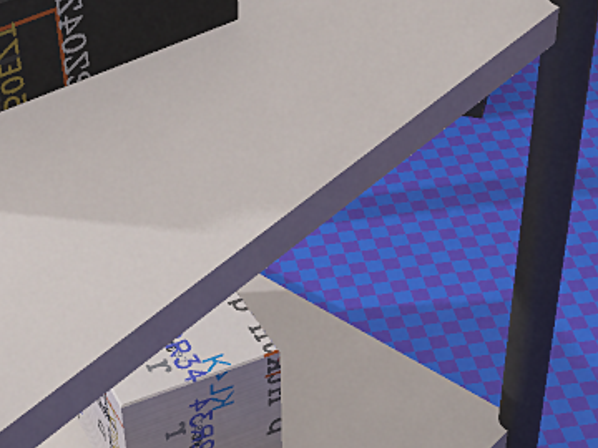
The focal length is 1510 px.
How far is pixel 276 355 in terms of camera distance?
0.591 m

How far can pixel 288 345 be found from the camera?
2.288 feet

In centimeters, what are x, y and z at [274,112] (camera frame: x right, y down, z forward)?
(-0.8, -3.5, 47.8)

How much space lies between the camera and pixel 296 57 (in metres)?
0.501

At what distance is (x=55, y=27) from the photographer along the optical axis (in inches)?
18.66

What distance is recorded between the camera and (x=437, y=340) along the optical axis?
2.363 feet

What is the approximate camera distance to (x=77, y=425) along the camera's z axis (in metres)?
0.659

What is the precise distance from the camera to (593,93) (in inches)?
34.38

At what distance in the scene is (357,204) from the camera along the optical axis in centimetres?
79.9

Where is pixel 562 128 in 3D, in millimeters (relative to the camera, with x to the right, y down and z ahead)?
(93, -34, 552)

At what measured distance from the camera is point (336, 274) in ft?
2.483
